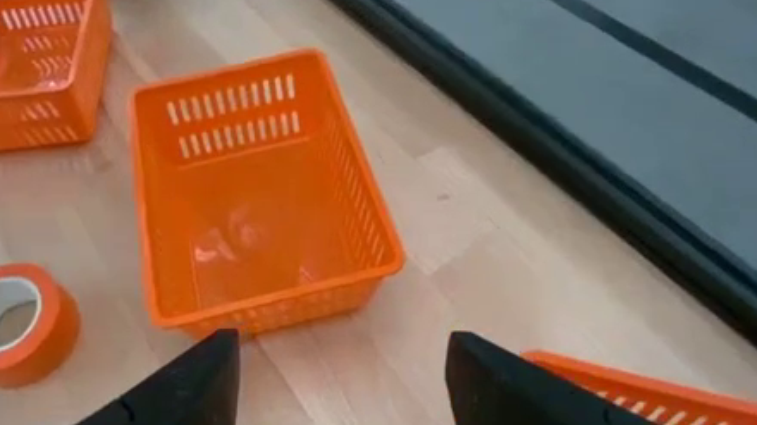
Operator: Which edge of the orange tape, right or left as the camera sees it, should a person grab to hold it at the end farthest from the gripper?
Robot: left
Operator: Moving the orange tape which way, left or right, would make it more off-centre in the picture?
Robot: left
